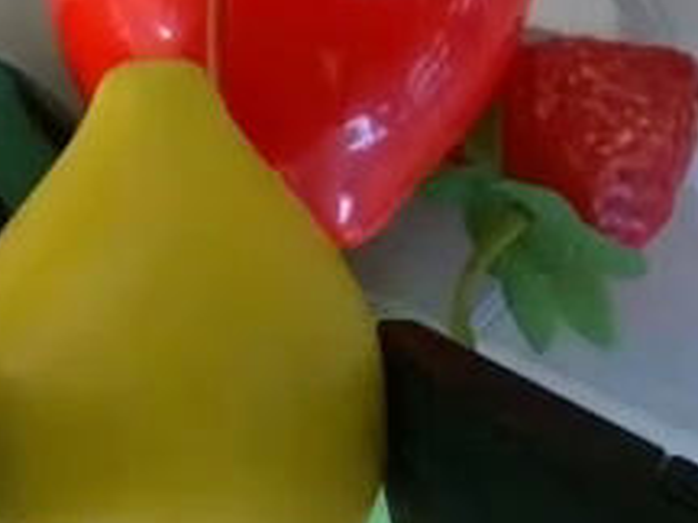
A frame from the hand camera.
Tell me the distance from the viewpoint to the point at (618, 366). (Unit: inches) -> 7.2
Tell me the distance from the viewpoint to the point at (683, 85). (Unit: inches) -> 5.8
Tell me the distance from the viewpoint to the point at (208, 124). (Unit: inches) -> 3.9
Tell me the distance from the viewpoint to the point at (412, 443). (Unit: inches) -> 4.0
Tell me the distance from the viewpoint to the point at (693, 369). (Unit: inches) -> 7.2
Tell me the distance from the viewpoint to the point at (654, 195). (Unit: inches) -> 5.7
